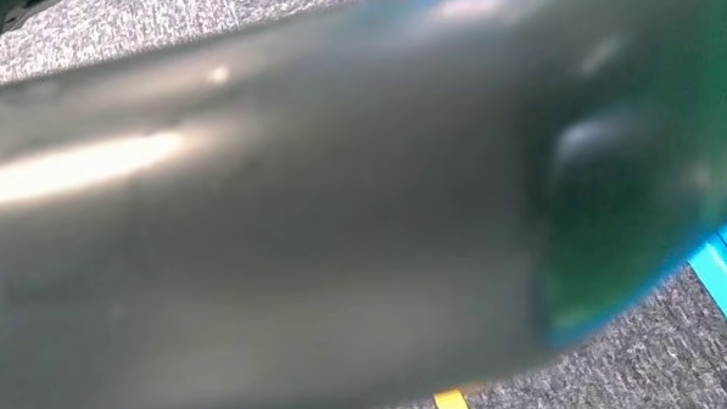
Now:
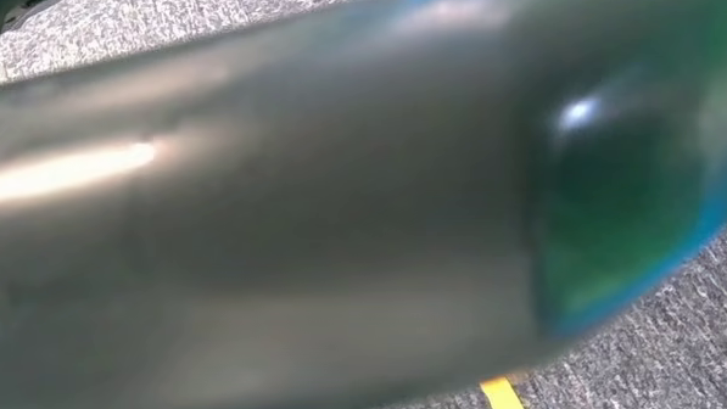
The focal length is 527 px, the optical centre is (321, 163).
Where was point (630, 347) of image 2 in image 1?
[598, 402]
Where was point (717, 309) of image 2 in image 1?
[686, 371]
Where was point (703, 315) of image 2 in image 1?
[671, 376]
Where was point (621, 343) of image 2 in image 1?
[590, 398]
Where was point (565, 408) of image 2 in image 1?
out of view
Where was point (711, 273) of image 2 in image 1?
[682, 334]
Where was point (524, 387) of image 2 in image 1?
out of view
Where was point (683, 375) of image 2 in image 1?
out of view
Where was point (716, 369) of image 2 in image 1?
out of view
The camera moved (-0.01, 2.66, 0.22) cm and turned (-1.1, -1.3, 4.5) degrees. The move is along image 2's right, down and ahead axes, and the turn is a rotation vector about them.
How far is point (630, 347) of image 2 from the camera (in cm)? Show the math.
Same point in image 1: (598, 402)
Lens distortion: small
Corrected for the turn = (598, 402) rotated by (1.1, 1.3, -4.5) degrees = (629, 370)
Disparity in y = 370 - 347 = 23 px
Pixels from centre = 370 - 163 = 207 px
Depth = (focal length * move down - pixels from centre * move ahead) / disparity = (527 * 2.66 - 207 * 0.22) / 23 = (1401.82 - 45.54) / 23 = 1356.28 / 23 = 59.0 cm
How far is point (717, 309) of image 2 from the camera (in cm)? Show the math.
Same point in image 1: (686, 371)
Lens distortion: small
Corrected for the turn = (686, 371) rotated by (1.1, 1.3, -4.5) degrees = (716, 333)
Disparity in y = 333 - 309 = 24 px
Pixels from centre = 333 - 163 = 170 px
Depth = (focal length * move down - pixels from centre * move ahead) / disparity = (527 * 2.66 - 170 * 0.22) / 24 = (1401.82 - 37.4) / 24 = 1364.42 / 24 = 56.9 cm
